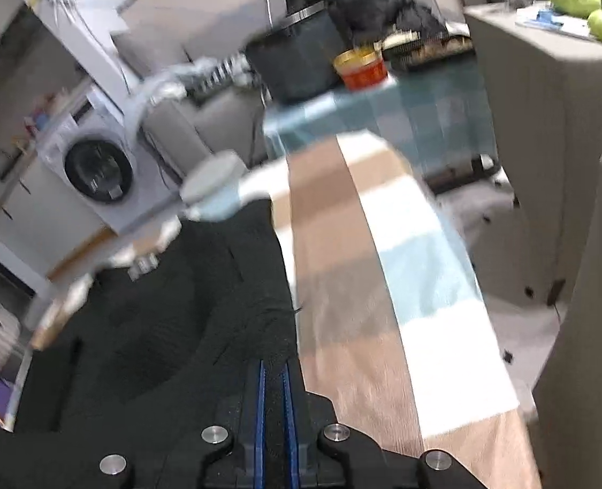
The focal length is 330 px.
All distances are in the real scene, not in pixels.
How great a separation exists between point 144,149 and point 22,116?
1358 millimetres

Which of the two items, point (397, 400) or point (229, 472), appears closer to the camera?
point (229, 472)

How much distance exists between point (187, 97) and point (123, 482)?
162.1cm

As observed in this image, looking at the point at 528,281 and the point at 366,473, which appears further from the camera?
the point at 528,281

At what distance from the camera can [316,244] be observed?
259 mm

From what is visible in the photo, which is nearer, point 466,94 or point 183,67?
point 466,94

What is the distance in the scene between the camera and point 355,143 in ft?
1.107

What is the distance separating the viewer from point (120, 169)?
1699mm

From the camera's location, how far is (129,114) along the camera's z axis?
53.23 inches

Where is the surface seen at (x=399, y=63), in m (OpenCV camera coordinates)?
(0.228, -0.413, 0.637)

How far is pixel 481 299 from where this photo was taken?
0.545 feet

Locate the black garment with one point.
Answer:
[170, 306]

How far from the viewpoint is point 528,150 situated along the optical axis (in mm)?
431

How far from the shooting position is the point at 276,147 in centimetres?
76.4

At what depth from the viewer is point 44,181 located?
1.798m

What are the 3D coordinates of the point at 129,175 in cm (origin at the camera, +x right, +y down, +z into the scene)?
(-97.5, -43.1, 169.3)

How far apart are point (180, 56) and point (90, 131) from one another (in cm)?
70.0

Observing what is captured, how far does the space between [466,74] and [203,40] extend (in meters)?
1.705
